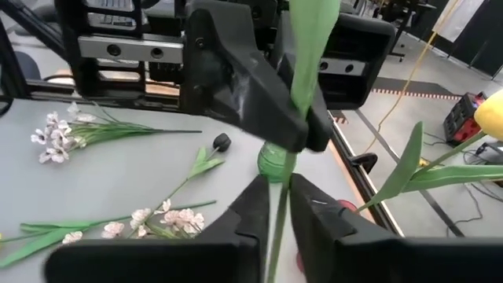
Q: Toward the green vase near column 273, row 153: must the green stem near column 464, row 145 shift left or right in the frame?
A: Left
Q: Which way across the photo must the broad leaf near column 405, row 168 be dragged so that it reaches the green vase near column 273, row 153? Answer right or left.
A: Left
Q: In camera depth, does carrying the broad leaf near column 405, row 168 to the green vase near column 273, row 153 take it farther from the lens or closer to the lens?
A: Farther
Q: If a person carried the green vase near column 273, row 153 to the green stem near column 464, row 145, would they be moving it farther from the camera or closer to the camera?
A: Closer
